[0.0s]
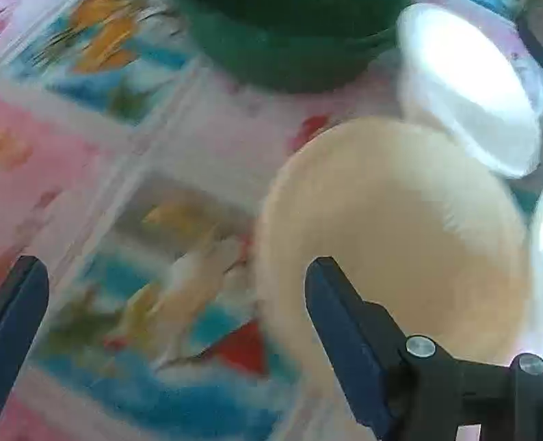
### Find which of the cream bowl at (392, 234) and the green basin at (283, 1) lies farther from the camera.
the green basin

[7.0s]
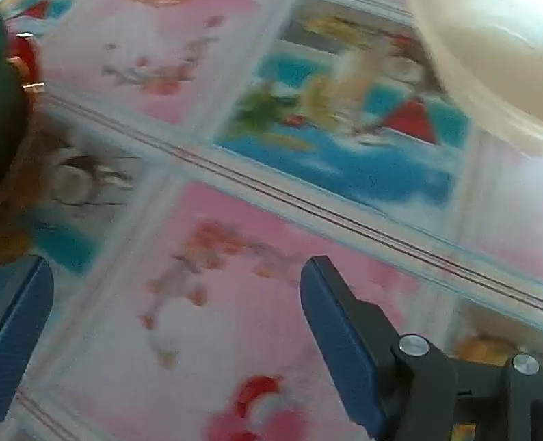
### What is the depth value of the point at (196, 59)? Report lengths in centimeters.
23.3 cm

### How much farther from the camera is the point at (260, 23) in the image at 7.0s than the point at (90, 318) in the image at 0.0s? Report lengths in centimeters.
4.9 cm

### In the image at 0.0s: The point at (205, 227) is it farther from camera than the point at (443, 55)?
no

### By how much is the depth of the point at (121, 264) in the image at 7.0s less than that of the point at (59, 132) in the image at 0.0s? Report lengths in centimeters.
4.4 cm

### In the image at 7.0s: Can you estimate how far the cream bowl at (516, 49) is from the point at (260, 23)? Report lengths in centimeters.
17.2 cm

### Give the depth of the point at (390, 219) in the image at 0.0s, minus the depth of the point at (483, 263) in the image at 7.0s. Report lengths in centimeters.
5.1 cm

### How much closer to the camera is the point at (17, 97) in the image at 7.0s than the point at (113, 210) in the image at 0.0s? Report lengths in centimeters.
6.3 cm

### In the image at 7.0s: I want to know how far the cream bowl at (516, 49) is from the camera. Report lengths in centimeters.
22.7 cm

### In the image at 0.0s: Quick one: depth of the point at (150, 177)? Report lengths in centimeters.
23.0 cm

